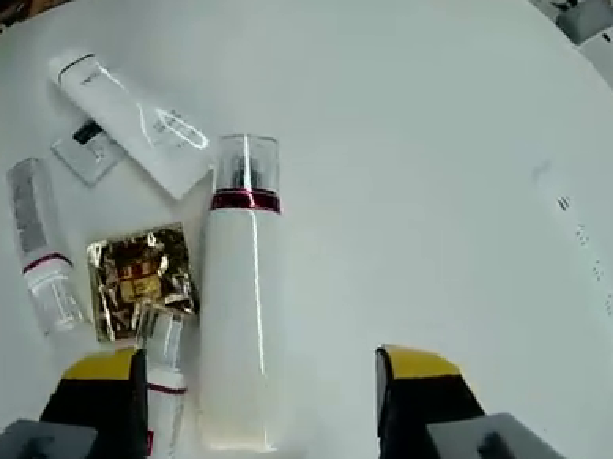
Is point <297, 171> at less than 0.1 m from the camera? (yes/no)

No.

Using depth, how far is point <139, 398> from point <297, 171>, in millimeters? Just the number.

172

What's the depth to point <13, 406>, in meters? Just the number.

0.122

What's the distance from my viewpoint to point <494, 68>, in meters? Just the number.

0.330

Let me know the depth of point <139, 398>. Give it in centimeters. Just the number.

8.1

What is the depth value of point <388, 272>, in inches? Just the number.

8.0

